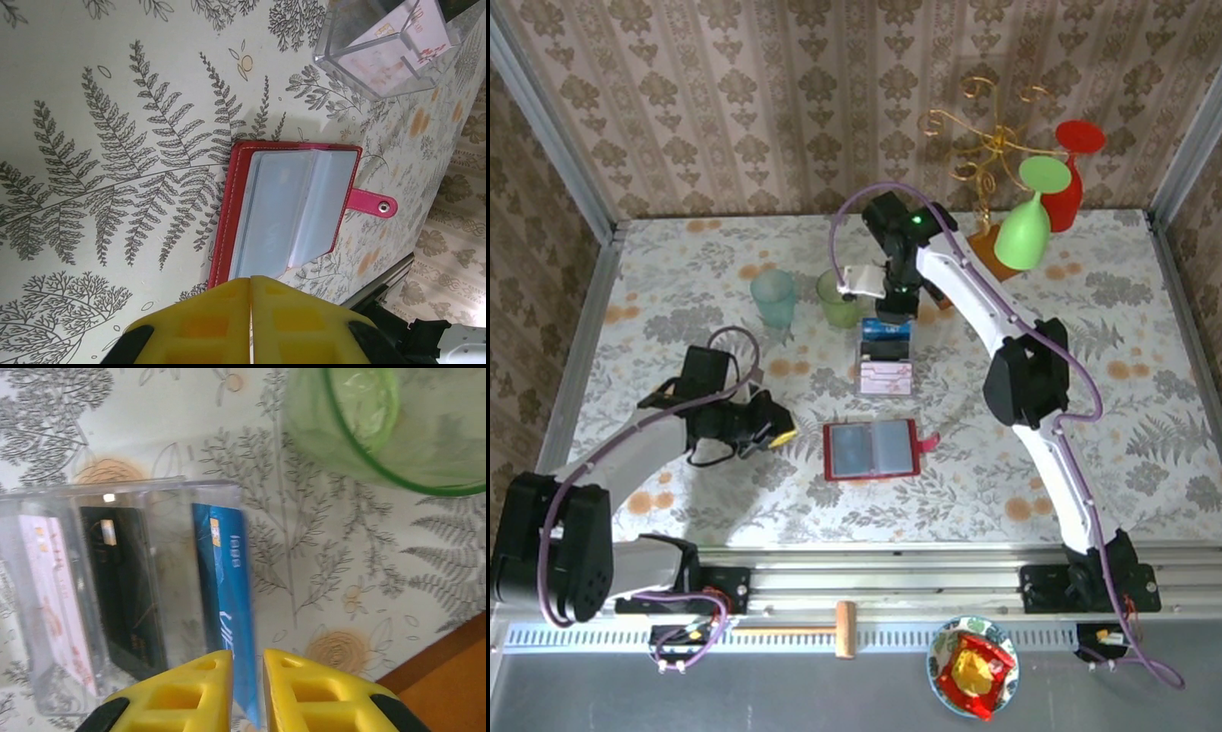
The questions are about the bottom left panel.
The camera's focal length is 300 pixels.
- whats the distance gripper tips -> the orange board at pixel [448, 679]
Answer in cm.
- Approx. 17.4 cm
